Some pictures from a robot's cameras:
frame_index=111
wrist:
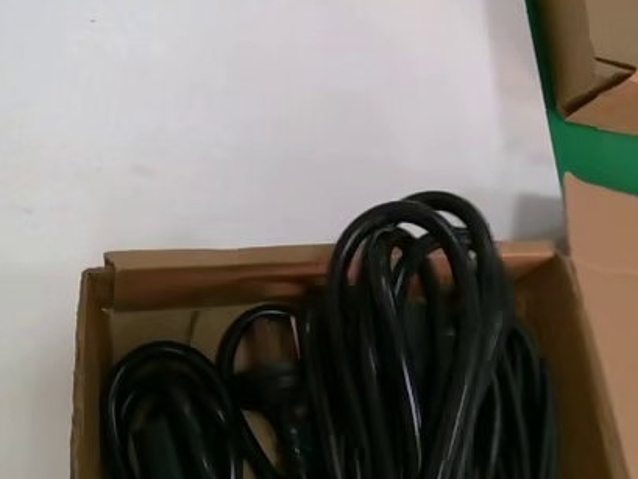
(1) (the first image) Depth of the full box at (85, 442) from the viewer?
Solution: About 183 mm
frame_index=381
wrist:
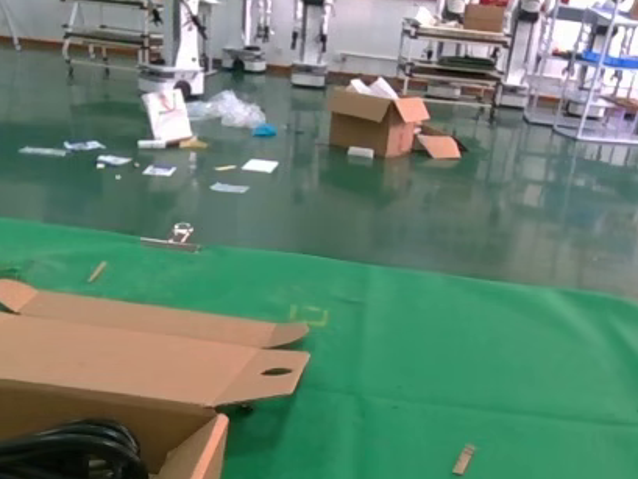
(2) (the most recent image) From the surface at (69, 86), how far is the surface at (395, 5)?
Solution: About 2897 mm
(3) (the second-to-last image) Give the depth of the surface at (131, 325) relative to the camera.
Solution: About 240 mm
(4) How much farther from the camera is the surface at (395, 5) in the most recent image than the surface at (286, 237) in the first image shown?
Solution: 5392 mm
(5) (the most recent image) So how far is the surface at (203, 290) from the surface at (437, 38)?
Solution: About 5238 mm
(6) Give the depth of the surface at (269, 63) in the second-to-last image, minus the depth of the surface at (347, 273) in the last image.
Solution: -414 mm
